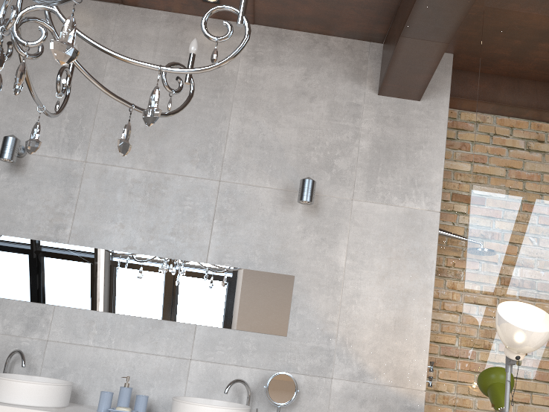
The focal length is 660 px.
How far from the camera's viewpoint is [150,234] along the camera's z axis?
4.17m

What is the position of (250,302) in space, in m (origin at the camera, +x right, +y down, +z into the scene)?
(-0.15, 0.60, 4.09)

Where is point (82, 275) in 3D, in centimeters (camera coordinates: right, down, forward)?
(-118, 43, 410)

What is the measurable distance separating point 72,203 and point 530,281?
9.10ft

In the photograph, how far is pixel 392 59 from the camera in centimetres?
401

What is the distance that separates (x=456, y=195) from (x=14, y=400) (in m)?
3.14

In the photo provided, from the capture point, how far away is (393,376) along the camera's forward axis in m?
4.02

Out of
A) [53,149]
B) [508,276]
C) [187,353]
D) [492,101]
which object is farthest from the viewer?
[53,149]

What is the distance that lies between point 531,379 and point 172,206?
2330 millimetres

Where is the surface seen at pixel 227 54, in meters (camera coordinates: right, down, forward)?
(-0.32, -1.02, 4.46)

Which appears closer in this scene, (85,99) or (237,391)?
(237,391)

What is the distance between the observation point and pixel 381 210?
425 cm

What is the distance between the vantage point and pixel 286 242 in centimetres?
418

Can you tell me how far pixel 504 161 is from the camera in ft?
12.1

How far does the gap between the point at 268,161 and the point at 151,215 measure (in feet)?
2.71

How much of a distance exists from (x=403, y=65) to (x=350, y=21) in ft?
1.67

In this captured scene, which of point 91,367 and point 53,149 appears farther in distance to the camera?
point 53,149

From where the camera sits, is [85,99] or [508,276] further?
[85,99]

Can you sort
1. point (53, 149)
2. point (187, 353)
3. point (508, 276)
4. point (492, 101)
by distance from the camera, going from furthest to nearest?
point (53, 149) > point (187, 353) > point (492, 101) > point (508, 276)

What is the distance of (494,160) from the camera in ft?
12.1

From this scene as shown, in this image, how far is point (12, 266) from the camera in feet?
13.4

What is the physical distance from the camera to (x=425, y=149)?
14.3ft

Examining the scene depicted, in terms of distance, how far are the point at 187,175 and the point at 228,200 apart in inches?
12.2
